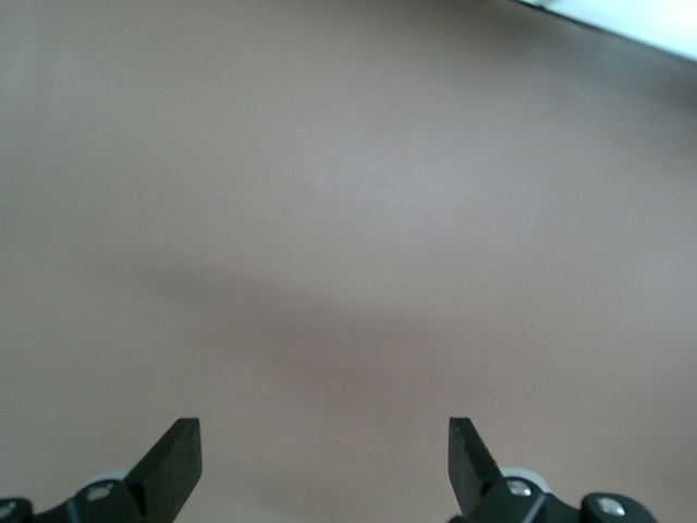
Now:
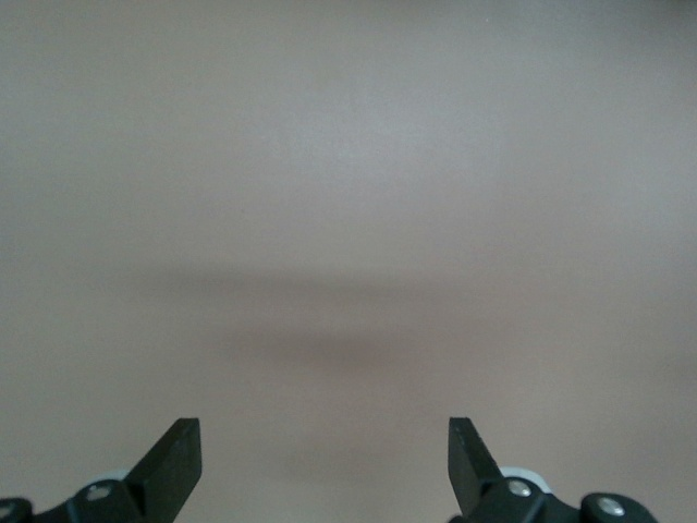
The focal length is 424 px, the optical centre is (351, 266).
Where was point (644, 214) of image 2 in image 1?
[660, 317]
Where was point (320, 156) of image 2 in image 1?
[363, 196]
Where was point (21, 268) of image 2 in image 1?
[52, 239]
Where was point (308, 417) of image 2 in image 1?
[293, 446]
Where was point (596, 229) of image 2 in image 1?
[611, 322]
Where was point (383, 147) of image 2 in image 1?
[424, 201]
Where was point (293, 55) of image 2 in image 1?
[359, 97]
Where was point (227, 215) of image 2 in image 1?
[261, 232]
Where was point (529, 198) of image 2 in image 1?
[553, 279]
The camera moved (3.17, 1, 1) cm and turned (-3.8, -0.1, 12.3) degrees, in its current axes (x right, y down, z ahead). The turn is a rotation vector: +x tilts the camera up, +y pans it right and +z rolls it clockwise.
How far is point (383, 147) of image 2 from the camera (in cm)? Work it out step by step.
Same point in image 1: (424, 201)
Lens distortion: small
Without the rotation = (424, 201) rotated by (3.8, 0.1, -12.3) degrees = (407, 158)
Parallax in x = 407 - 383 = 24 px
Pixels from centre = 407 - 351 = 56 px
Depth = (focal length · move right - pixels from centre · move ahead) / parallax = (424 · 3.17 - 56 · 1) / 24 = (1344.08 - 56) / 24 = 1288.08 / 24 = 53.7 cm
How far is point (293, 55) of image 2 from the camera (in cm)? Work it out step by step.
Same point in image 1: (359, 97)
Lens distortion: small
Without the rotation = (359, 97) rotated by (3.8, 0.1, -12.3) degrees = (320, 66)
Parallax in x = 320 - 293 = 27 px
Pixels from centre = 320 - 351 = -31 px
Depth = (focal length · move right - pixels from centre · move ahead) / parallax = (424 · 3.17 - (-31) · 1) / 27 = (1344.08 - (-31)) / 27 = 1375.08 / 27 = 50.9 cm
